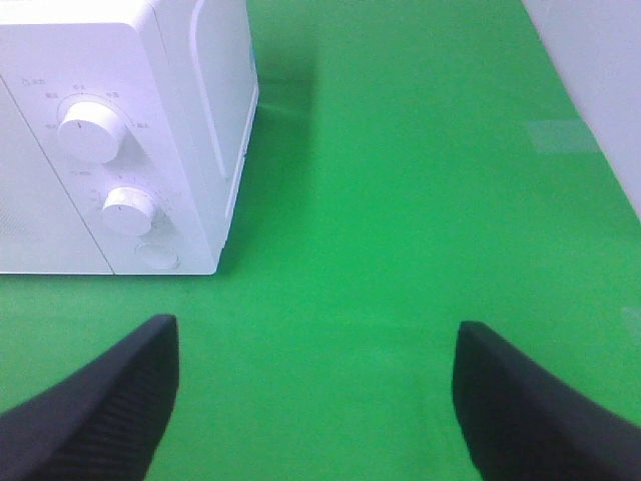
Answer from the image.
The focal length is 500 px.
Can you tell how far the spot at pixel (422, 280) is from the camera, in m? Estimated at 0.437 m.
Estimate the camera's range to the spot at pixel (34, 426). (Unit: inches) Estimated at 2.7 in.
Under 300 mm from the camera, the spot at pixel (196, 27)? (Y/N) N
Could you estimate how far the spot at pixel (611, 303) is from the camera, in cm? 41.4 cm from the camera.
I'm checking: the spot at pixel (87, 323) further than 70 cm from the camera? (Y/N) N
